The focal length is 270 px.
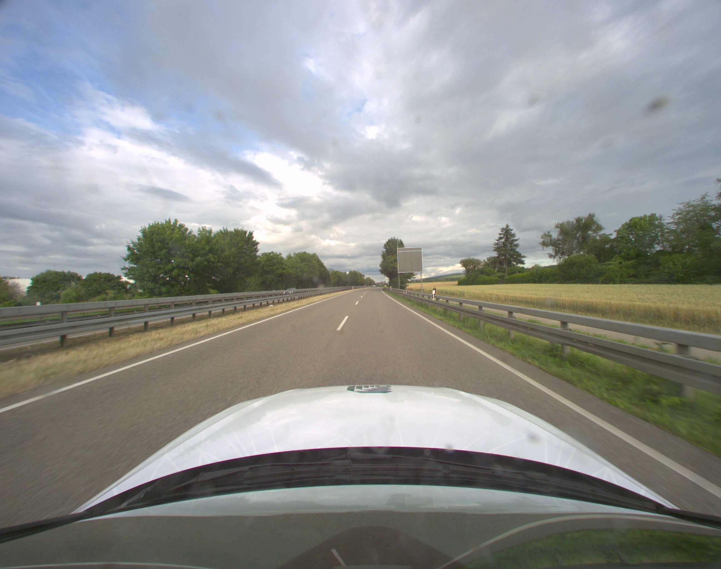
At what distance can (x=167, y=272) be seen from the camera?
30373 millimetres

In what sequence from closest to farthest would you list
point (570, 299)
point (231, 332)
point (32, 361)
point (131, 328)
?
point (32, 361) < point (231, 332) < point (131, 328) < point (570, 299)

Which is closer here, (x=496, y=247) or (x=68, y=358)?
(x=68, y=358)

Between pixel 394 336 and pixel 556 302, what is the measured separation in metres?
17.5

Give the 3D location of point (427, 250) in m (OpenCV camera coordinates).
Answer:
(8.96, -4.63, 39.21)

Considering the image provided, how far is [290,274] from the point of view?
63.1 metres

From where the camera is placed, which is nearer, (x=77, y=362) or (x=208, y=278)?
(x=77, y=362)

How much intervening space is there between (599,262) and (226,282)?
58.1m

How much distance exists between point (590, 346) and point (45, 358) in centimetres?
1070

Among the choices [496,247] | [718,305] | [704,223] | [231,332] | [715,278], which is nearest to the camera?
[231,332]

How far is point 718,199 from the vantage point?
33.7m

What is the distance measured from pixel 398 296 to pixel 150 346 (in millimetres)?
27175

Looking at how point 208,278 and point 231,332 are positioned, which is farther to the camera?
point 208,278

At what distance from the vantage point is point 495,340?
7.32 meters

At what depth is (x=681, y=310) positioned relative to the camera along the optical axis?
11745 mm

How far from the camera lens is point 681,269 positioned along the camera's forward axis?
30.1 metres

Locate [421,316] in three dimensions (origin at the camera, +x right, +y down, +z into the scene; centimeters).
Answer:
(263, 154, 1260)

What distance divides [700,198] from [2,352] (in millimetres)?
61418

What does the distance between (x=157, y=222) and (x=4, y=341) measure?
1288 inches

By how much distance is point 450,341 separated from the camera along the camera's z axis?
705 cm

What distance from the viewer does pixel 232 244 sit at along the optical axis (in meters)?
38.2

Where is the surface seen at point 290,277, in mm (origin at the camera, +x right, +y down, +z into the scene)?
(-19343, -1509, 69862)

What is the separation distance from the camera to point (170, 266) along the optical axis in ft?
90.9
